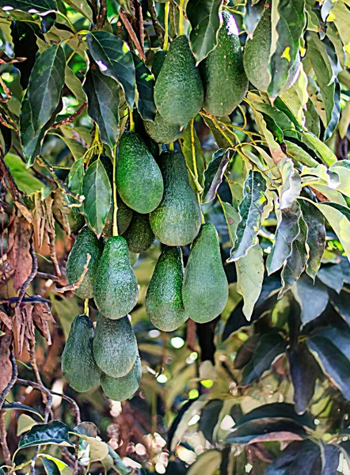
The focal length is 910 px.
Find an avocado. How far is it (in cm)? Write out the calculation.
Position in the image: (224, 71)
Edge pixels: (220, 115), (229, 13)
Apparent size = √((229 - 220)² + (115 - 13)²) = 102 px
Real size ≈ 11.9 cm
Depth = focal length × real size / apparent size = 910 × 11.9 / 102 = 106.2 cm
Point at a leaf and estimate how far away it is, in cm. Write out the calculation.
Position in the image: (103, 104)
Edge pixels: (93, 62), (112, 148)
Apparent size = √((112 - 93)² + (148 - 62)²) = 88 px
Real size ≈ 10.2 cm
Depth = focal length × real size / apparent size = 910 × 10.2 / 88 = 105.5 cm
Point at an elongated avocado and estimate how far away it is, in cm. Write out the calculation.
Position in the image: (204, 278)
Edge pixels: (203, 322), (207, 223)
Apparent size = √((207 - 203)² + (322 - 223)²) = 99 px
Real size ≈ 12.2 cm
Depth = focal length × real size / apparent size = 910 × 12.2 / 99 = 112.1 cm
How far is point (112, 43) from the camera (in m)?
1.070
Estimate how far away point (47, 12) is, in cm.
110.8
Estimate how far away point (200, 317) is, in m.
1.105
